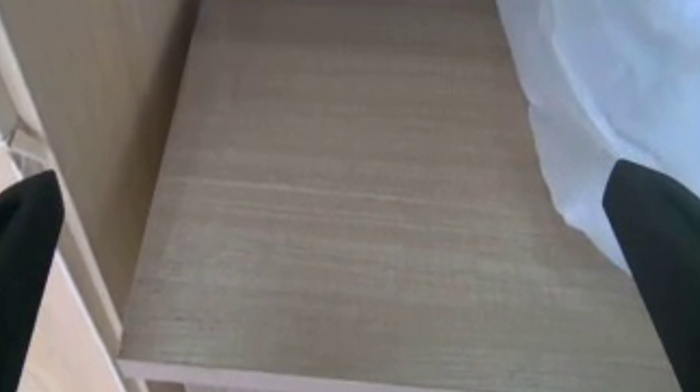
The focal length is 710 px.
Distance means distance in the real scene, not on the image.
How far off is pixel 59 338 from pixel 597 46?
41.9 cm

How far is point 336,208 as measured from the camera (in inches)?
18.10

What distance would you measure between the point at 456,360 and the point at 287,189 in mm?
149

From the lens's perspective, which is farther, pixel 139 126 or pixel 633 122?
pixel 139 126

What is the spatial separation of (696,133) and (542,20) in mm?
123

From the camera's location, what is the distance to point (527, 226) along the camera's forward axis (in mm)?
468

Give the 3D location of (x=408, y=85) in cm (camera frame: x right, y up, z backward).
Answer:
(3.9, 7.8, -53.0)

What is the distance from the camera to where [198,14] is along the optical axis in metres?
0.554

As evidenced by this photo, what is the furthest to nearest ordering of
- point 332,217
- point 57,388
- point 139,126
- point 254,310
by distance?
point 57,388 → point 139,126 → point 332,217 → point 254,310

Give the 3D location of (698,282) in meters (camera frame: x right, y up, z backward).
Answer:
(0.048, -0.012, -0.106)

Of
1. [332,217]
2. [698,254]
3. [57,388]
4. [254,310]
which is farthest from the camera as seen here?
[57,388]

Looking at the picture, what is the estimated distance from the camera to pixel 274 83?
51.8cm

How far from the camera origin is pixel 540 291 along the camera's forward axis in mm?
441

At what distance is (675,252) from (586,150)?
349 mm

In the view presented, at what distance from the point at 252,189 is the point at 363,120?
9.6 cm

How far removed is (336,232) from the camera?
1.474ft

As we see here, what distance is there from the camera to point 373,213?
1.514 feet

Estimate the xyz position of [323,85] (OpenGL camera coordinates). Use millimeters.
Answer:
(-21, 78, -522)

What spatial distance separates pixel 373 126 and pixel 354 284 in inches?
4.94

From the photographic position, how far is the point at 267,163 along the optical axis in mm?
475

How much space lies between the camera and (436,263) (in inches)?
17.48

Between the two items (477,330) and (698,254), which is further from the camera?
(477,330)

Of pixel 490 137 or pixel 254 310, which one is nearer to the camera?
pixel 254 310
